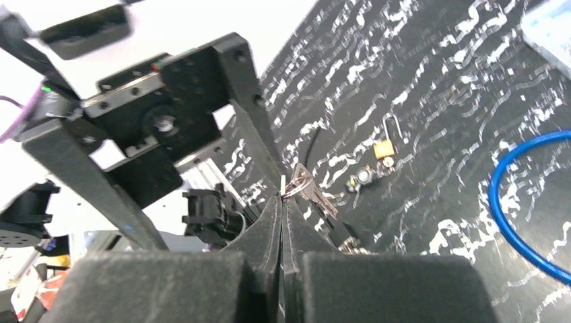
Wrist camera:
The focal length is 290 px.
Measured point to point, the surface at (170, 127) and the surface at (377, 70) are 0.468 m apart.
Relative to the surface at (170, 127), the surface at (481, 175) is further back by 0.191 m.
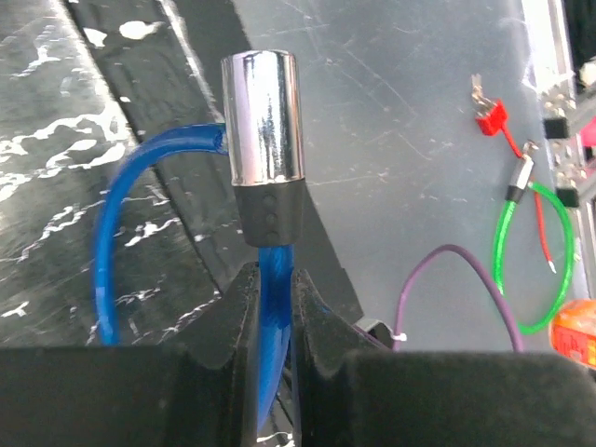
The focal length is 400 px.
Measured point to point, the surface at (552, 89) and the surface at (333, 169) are 0.388 m apart.
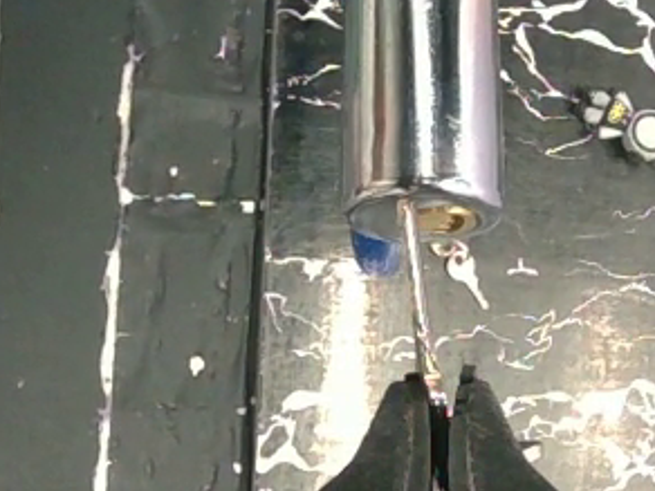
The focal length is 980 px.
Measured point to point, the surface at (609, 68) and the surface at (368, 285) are 0.177 m apart.
